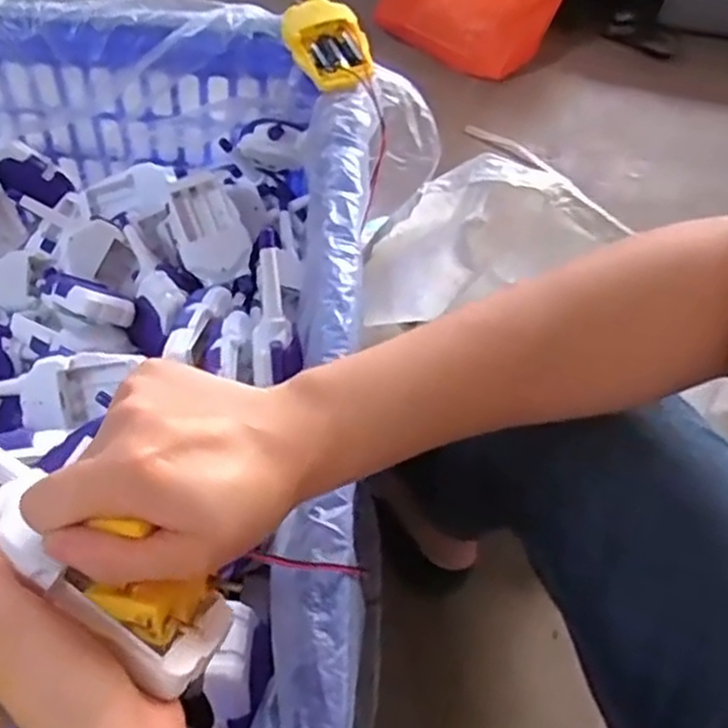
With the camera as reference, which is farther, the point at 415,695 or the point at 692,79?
the point at 692,79

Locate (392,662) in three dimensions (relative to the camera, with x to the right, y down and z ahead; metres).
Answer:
(0.022, 0.296, 0.776)

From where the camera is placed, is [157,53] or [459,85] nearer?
[157,53]

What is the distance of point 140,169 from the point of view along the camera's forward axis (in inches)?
29.68

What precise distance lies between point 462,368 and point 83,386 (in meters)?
0.336

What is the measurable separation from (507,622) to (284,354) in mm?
456

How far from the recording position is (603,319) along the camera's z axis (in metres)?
0.320

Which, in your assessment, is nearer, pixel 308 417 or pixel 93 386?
pixel 308 417

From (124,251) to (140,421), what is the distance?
477 millimetres

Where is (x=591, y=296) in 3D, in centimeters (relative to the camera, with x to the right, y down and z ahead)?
(9.1, -2.9, 32.1)

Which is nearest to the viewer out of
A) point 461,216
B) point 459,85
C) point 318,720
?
point 318,720

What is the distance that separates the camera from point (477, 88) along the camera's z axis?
4.278ft

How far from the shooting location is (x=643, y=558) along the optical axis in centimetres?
42.5

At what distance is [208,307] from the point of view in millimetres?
563

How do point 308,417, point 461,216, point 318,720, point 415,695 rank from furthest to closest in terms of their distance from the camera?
point 415,695
point 461,216
point 318,720
point 308,417

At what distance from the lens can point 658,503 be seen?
1.389 ft

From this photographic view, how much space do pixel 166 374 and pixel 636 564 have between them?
0.911ft

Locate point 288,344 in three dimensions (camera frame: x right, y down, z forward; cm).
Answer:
(-5.3, -1.4, 49.4)

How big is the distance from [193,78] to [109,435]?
527mm

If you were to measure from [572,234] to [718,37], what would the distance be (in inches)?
45.47

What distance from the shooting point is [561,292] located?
321 mm

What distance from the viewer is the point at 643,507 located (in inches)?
16.74

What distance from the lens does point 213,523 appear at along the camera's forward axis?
258 mm
